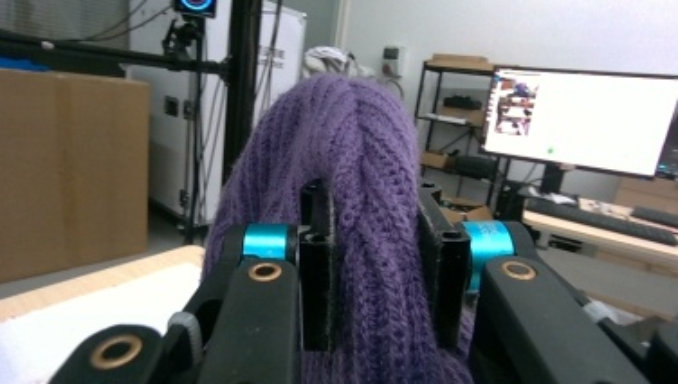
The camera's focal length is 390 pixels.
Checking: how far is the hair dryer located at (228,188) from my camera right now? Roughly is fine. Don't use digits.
Not in view
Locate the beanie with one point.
(368,202)
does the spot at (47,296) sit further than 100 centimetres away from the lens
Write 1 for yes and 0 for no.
0
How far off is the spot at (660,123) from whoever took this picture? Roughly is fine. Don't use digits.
One hundred forty-one centimetres
